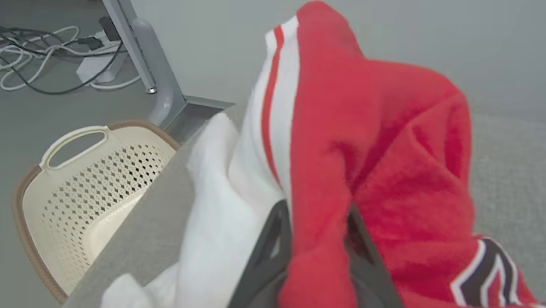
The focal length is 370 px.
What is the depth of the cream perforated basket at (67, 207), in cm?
56.8
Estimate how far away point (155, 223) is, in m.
0.24
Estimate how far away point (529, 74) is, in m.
0.49
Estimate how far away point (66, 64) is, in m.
1.01
